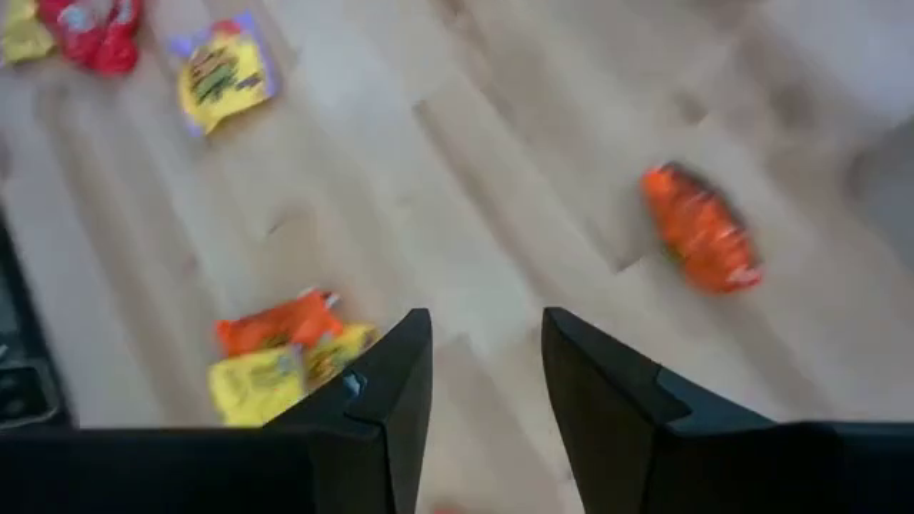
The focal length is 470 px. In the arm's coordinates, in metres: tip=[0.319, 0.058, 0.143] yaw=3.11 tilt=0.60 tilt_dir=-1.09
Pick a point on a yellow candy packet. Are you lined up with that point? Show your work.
Yellow candy packet: at (226, 80)
Going straight down, the gripper lands at: (563, 328)
Error right in the image ≈ -0.215 m
Error up in the image ≈ 0.163 m
Image right, in the arm's axes = (cos(yaw), sin(yaw)) = (cos(3.11), sin(3.11)) = (-1.000, 0.032)
Image up, in the arm's axes = (-sin(yaw), cos(yaw)) = (-0.032, -1.000)
Move = error right × image right + error up × image up = -0.215 × (-1.000, 0.032) + 0.163 × (-0.032, -1.000) = (0.210, -0.170) m
Goal = tip + move = (0.319, 0.058) + (0.210, -0.170) = (0.529, -0.112) m
Length of the move = √(0.210² + (-0.170)²) = 0.270 m
Lined up (within 0.02 m)? 0.270 ≥ 0.02, so no
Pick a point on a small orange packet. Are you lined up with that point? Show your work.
Small orange packet: at (293, 323)
Going straight down, the gripper lands at: (563, 328)
Error right in the image ≈ -0.150 m
Error up in the image ≈ 0.001 m
Image right, in the arm's axes = (cos(yaw), sin(yaw)) = (cos(3.11), sin(3.11)) = (-1.000, 0.032)
Image up, in the arm's axes = (-sin(yaw), cos(yaw)) = (-0.032, -1.000)
Move = error right × image right + error up × image up = -0.150 × (-1.000, 0.032) + 0.001 × (-0.032, -1.000) = (0.150, -0.006) m
Goal = tip + move = (0.319, 0.058) + (0.150, -0.006) = (0.469, 0.052) m
Length of the move = √(0.150² + (-0.006)²) = 0.150 m
Lined up (within 0.02 m)? 0.150 ≥ 0.02, so no
